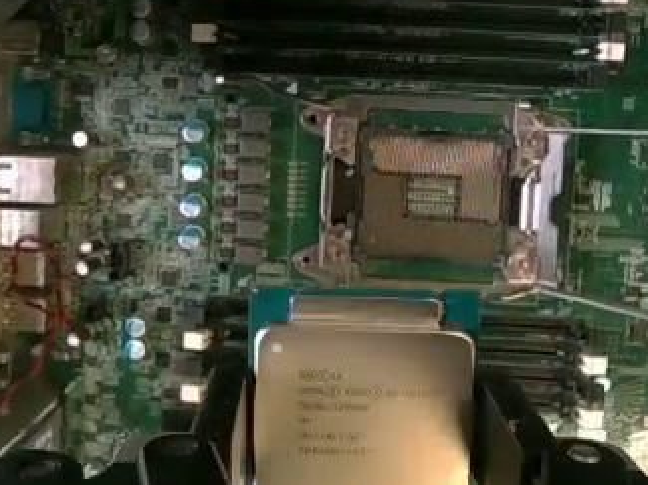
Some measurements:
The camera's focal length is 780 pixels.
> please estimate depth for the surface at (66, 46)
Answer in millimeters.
approximately 305 mm
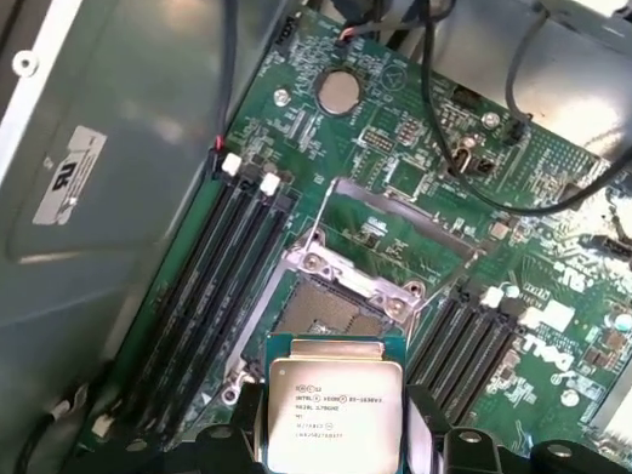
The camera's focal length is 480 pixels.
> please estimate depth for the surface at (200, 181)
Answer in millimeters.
approximately 243 mm
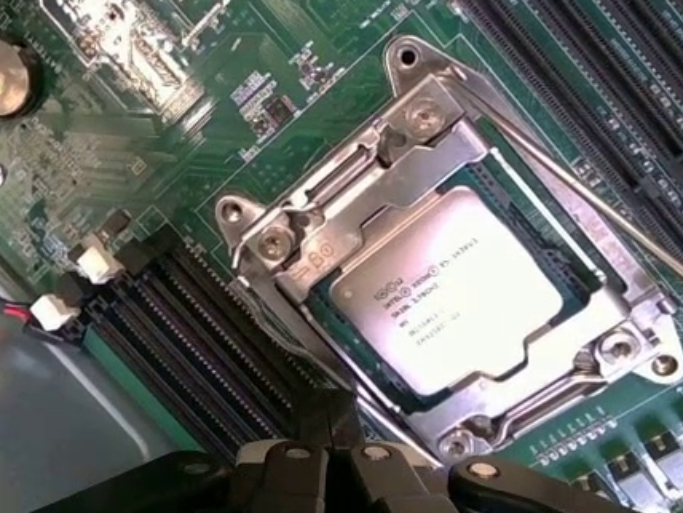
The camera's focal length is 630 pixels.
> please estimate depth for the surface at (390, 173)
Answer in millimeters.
approximately 145 mm
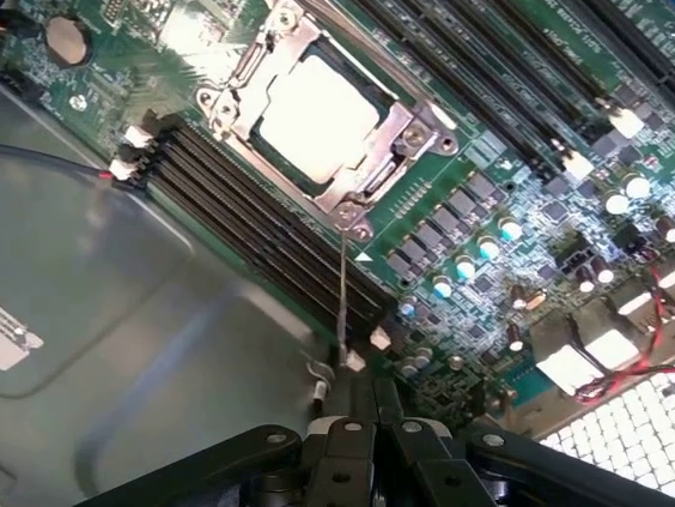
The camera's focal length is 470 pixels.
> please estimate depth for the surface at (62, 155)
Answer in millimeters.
approximately 233 mm
